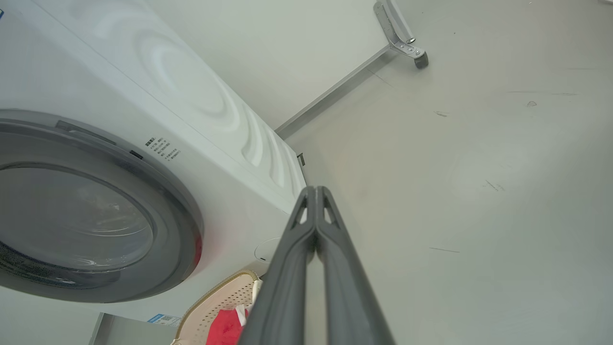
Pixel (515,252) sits 0.373 m from the camera.
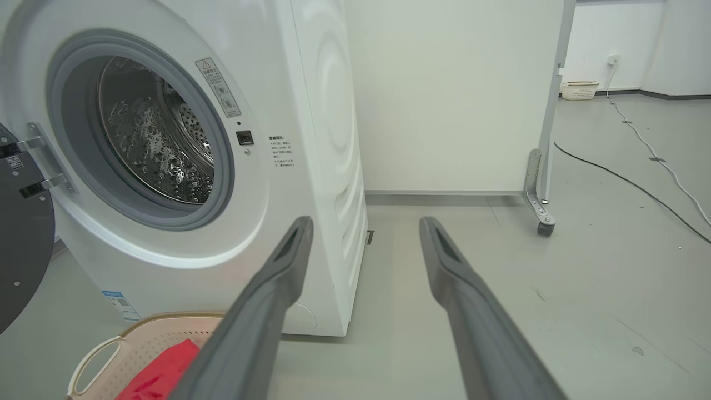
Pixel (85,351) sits 0.621 m from the camera.
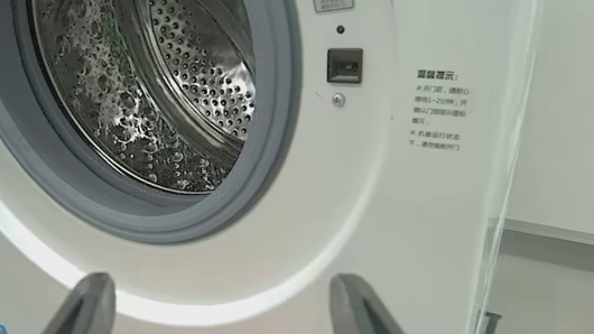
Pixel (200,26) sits 0.726 m from the camera.
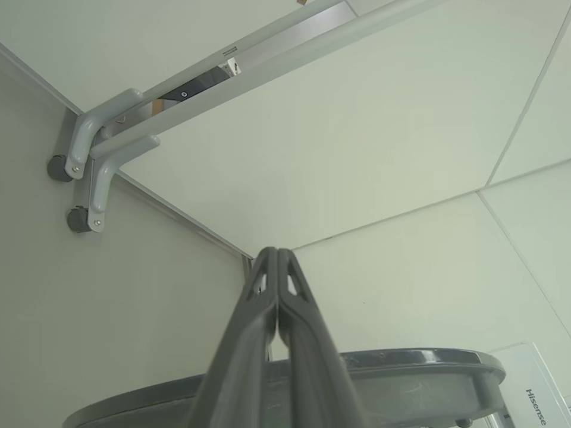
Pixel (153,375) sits 0.700 m from the camera.
